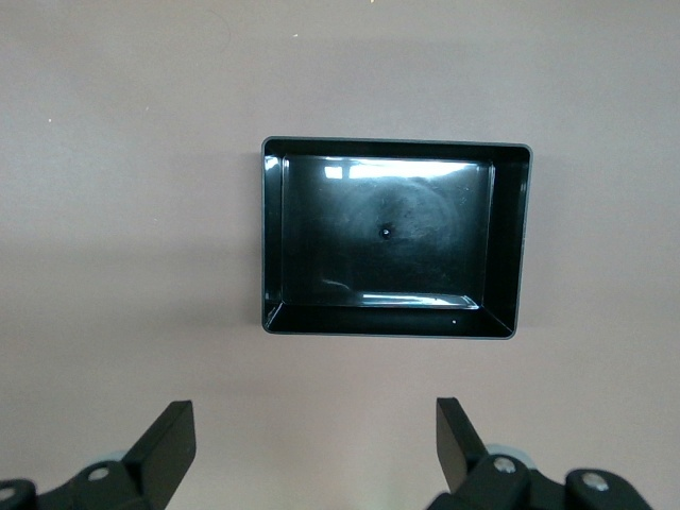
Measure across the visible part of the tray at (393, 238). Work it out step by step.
Actual size ≈ 33.2 cm
Edge pixels: (262, 234), (521, 241)
Size in the image = sqrt((521 - 262)^2 + (241 - 234)^2) = 259 px
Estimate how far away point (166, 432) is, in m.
0.13
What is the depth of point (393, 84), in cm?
57.0
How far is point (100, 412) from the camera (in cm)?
64.0
